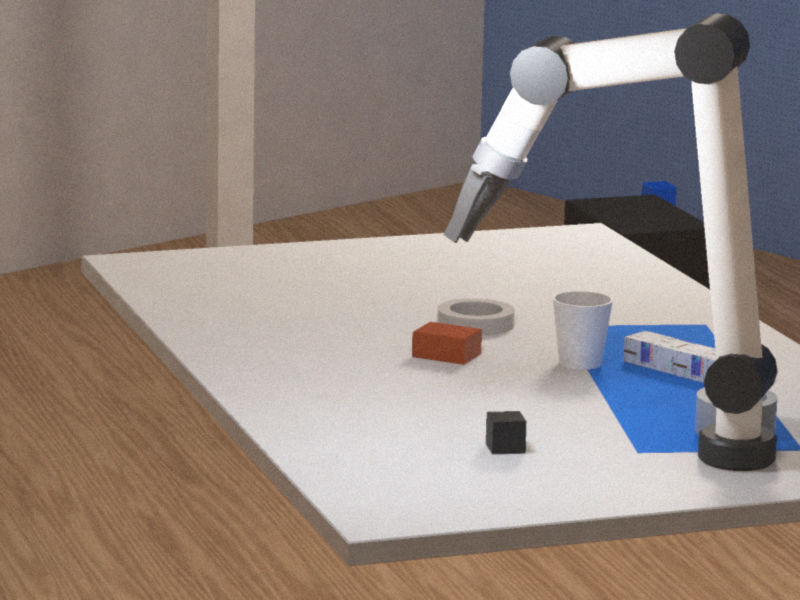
Q: how much further back is the point at x=330, y=591 compared to the cube at x=506, y=432
Answer in cm. Spell it out.
A: One hundred sixty-six centimetres.
Q: Find the distance between the box at x=446, y=343 and the camera. Answer in cm. Spell it out.
A: Four hundred thirteen centimetres.
Q: The point at x=767, y=320 to the cup at x=581, y=327, how far in cm? Spell it out.
A: Three hundred eighteen centimetres.
